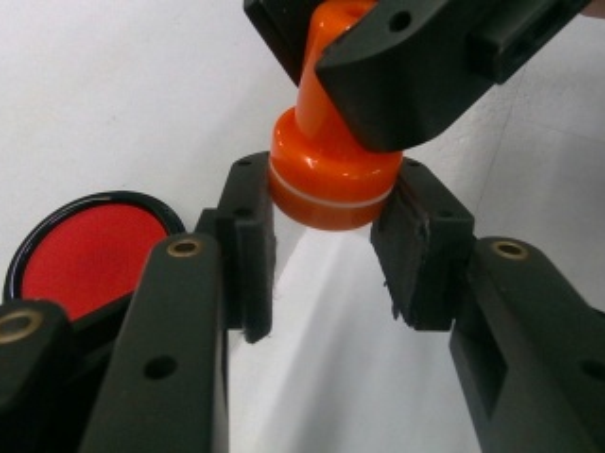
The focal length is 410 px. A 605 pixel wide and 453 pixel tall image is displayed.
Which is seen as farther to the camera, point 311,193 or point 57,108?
point 57,108

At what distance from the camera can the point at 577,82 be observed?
210 mm

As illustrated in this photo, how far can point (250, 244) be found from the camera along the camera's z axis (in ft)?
0.242

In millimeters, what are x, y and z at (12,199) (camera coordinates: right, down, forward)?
(-133, -12, 184)

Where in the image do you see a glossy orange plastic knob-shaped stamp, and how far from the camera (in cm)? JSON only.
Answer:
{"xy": [331, 170], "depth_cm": 7.4}

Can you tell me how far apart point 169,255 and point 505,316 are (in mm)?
54

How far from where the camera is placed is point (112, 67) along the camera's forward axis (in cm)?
23.1

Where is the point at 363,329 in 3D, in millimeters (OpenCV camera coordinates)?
(22, 37, 147)

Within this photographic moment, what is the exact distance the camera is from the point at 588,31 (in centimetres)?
23.1

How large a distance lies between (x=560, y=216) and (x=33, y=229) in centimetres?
21.2

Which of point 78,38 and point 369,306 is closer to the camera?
point 369,306

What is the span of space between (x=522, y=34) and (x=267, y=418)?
124 millimetres

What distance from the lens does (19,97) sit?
0.724ft

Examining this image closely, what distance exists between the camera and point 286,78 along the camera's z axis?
8.60 inches

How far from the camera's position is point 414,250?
0.081 metres

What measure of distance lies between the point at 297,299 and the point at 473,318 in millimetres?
86

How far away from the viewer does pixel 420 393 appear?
0.135 m
